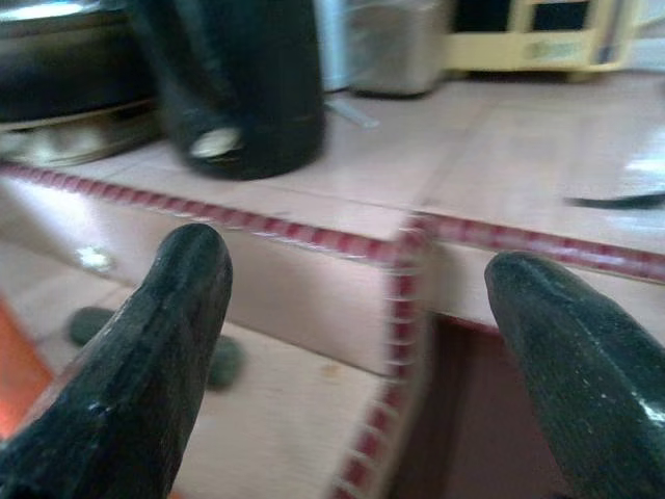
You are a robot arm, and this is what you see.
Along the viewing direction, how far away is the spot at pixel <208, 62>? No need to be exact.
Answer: 30 cm.
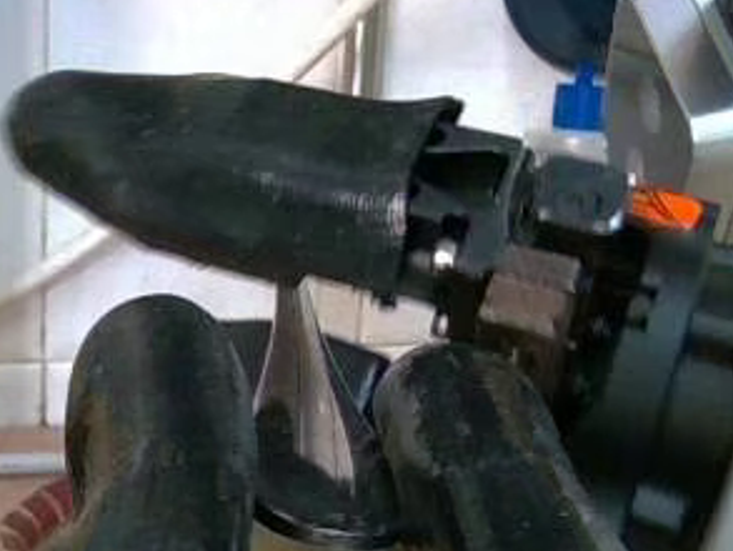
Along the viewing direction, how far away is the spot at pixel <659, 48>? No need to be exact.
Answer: 16 cm.
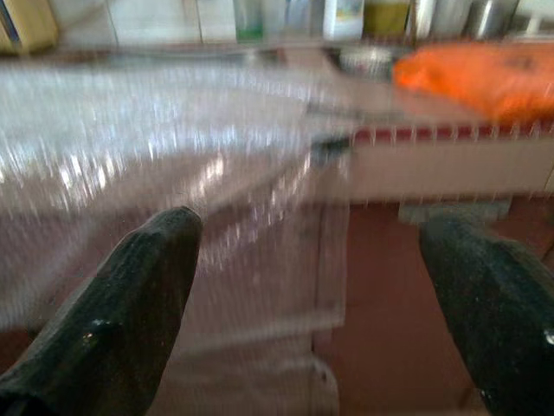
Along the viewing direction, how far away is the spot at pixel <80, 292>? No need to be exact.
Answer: 6 cm.
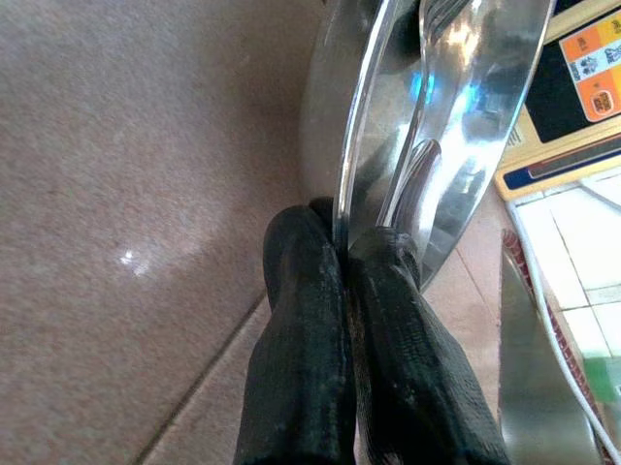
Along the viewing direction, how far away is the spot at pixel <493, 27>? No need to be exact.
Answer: 19 cm.
